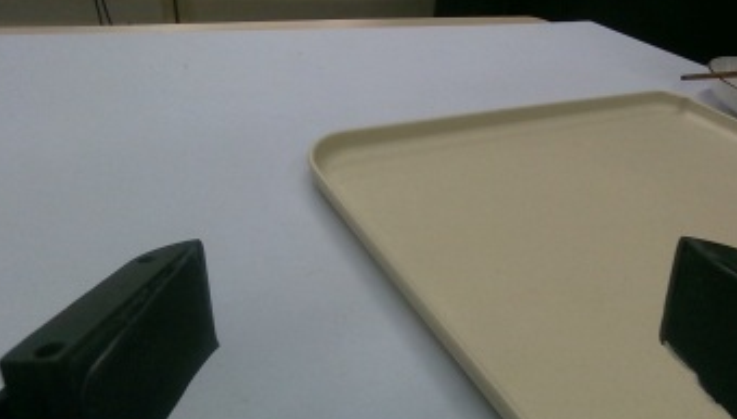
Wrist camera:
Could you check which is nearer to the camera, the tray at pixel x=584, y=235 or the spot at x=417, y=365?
the spot at x=417, y=365
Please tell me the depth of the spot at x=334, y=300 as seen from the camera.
roughly 19 centimetres
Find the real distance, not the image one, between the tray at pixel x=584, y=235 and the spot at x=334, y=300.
roughly 14 centimetres
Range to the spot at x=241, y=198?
roughly 24 centimetres
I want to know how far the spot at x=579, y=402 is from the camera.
roughly 16 centimetres
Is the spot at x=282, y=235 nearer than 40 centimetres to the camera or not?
yes
